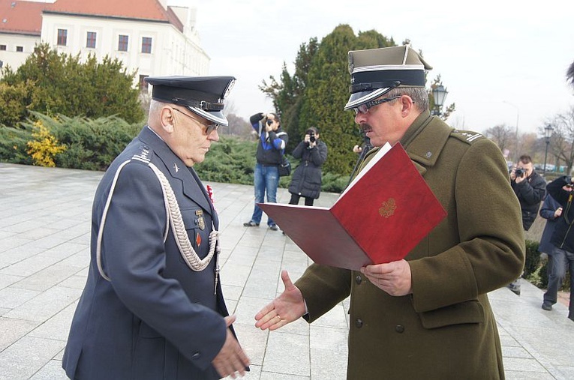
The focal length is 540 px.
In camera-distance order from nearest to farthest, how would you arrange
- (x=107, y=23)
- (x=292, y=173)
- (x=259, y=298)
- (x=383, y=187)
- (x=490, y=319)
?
(x=383, y=187) → (x=490, y=319) → (x=259, y=298) → (x=292, y=173) → (x=107, y=23)

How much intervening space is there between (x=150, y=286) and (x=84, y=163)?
58.3ft

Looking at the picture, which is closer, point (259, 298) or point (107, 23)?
point (259, 298)

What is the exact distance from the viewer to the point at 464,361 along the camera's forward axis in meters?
1.94

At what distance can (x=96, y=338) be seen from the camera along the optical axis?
6.09 feet

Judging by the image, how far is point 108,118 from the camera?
1953 centimetres

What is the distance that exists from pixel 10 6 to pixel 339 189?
214 feet

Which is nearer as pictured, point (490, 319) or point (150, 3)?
point (490, 319)

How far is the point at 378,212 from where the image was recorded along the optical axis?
1.65 meters

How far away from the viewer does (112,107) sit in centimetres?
2136

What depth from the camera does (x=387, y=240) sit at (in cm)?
172

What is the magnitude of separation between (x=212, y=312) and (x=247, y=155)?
17.2 metres

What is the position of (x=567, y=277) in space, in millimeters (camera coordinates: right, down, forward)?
(4752, 1487, 9227)

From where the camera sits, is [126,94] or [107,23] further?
[107,23]

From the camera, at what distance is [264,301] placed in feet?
18.4

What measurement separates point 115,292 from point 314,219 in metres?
0.70

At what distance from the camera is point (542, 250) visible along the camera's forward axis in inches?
290

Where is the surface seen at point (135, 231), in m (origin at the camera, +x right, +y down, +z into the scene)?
(-0.48, 0.13, 1.73)

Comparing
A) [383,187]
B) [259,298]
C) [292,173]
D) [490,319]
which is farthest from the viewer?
[292,173]

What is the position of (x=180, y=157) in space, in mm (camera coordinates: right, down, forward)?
(-416, -129, 2129)

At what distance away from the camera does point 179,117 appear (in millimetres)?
2111

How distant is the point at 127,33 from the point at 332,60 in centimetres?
4476

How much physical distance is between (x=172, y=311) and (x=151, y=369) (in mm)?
317
